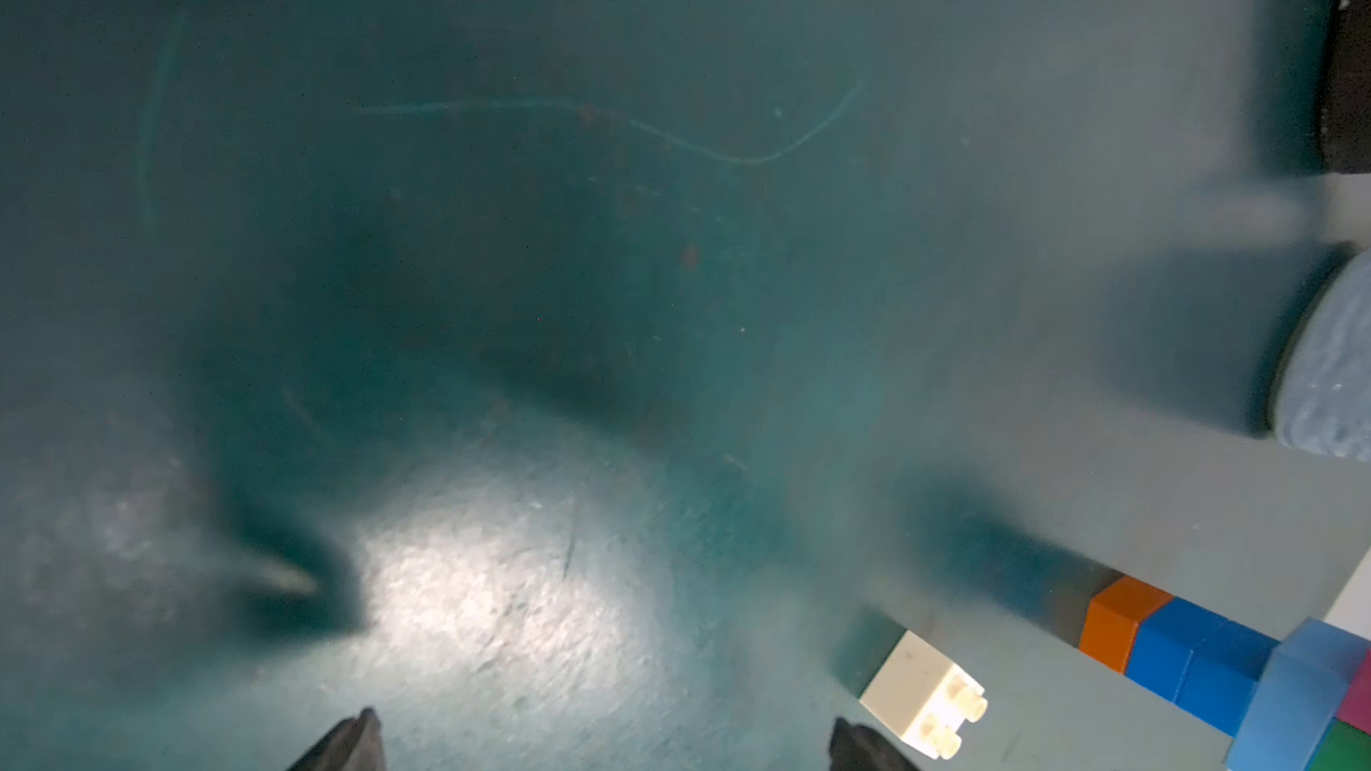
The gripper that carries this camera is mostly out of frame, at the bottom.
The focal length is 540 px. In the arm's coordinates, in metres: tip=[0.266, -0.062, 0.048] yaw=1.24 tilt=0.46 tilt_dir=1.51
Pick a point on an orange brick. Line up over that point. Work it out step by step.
Orange brick: pixel (1126, 602)
Where the gripper would land: (538, 628)
Error right in the picture: about 0.286 m
Error up in the picture: about -0.071 m (measured in the arm's xy plane; from this camera angle, the point appears above the landing spot)
Picture right, in the arm's axes = (cos(yaw), sin(yaw)) = (cos(1.24), sin(1.24)) = (0.325, 0.946)
Picture up, in the arm's axes = (-sin(yaw), cos(yaw)) = (-0.946, 0.325)
Move = error right * picture right + error up * picture up = 0.286 * (0.325, 0.946) + (-0.071) * (-0.946, 0.325) = (0.160, 0.247) m
New position = tip + move = (0.266, -0.062) + (0.160, 0.247) = (0.426, 0.185) m
Distance to move = sqrt(0.160^2 + 0.247^2) = 0.294 m
Lined up before the move (within 0.02 m)? 0.294 >= 0.02, so no
